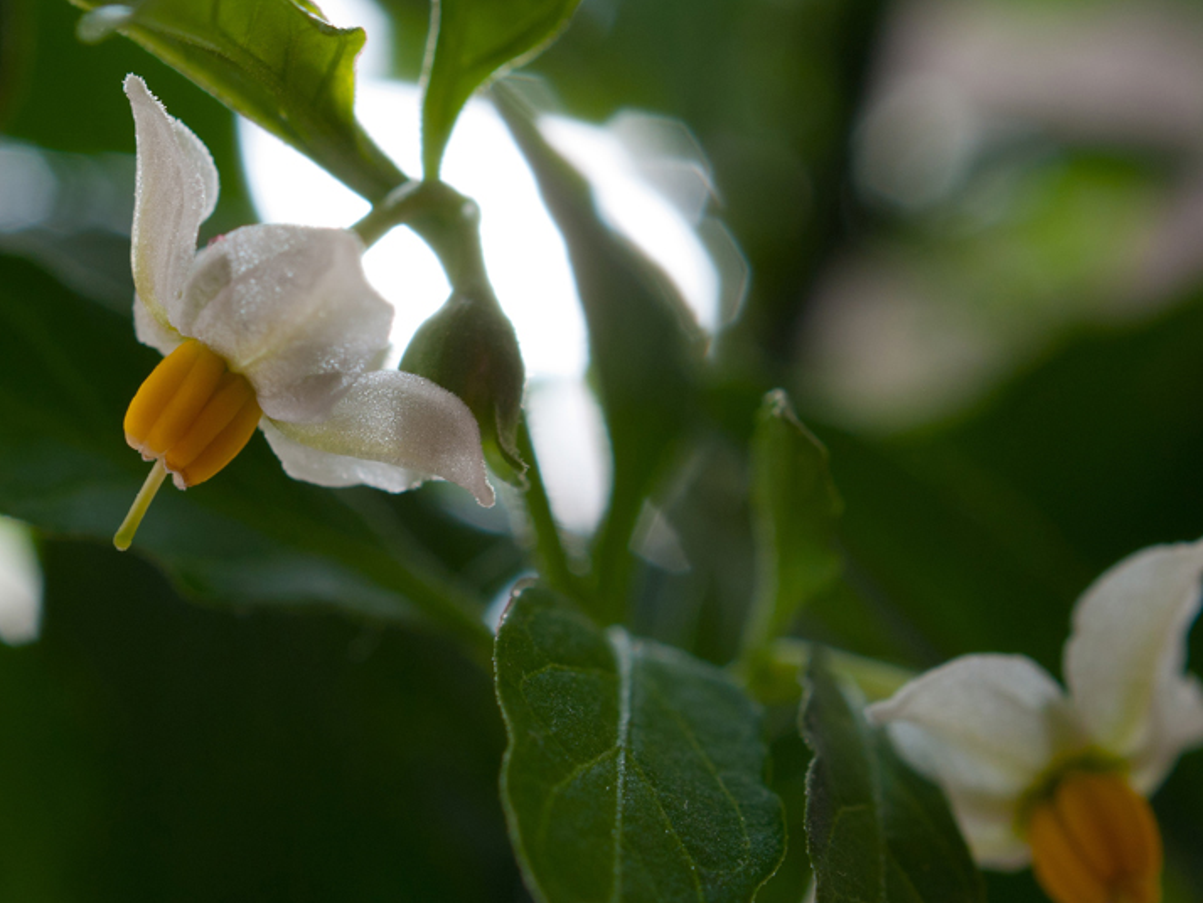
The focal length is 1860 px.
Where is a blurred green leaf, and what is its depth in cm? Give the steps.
Pixel: (615, 344)
Edge pixels: (509, 91), (620, 617)
Apparent span = √((620 - 509)² + (617 - 91)²) = 538 px
Actual span ≈ 2.4 cm
Depth = focal length · actual span / apparent span = 1860 · 2.4 / 538 = 8.3 cm
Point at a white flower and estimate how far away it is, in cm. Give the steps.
Pixel: (270, 344)
Edge pixels: (125, 85), (482, 502)
Apparent span = √((482 - 125)² + (502 - 85)²) = 549 px
Actual span ≈ 1.8 cm
Depth = focal length · actual span / apparent span = 1860 · 1.8 / 549 = 6.1 cm
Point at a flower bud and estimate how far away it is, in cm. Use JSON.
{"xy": [475, 368], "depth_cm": 6.1}
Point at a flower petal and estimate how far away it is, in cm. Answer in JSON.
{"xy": [167, 203], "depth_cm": 6.1}
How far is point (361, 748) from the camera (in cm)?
9.9
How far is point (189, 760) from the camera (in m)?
0.094
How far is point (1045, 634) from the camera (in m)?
0.105
